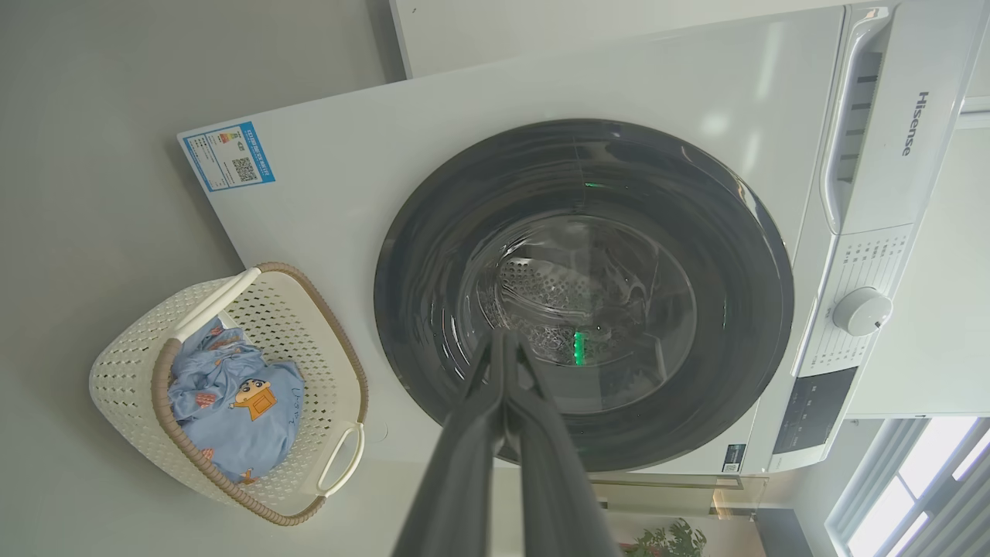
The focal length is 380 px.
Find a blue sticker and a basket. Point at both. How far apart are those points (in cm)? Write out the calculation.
Blue sticker: at (225, 149), depth ≈ 43.6 cm
Basket: at (266, 300), depth ≈ 49.1 cm
Gap in the image plane ≈ 17.9 cm
Depth gap = 49.1 - 43.6 = 5.5 cm
Distance = √(gap in the image plane² + depth gap²) = √(17.9² + 5.5²) = 18.7 cm
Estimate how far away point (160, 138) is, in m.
0.447
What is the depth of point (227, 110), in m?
0.541
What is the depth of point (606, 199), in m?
0.418
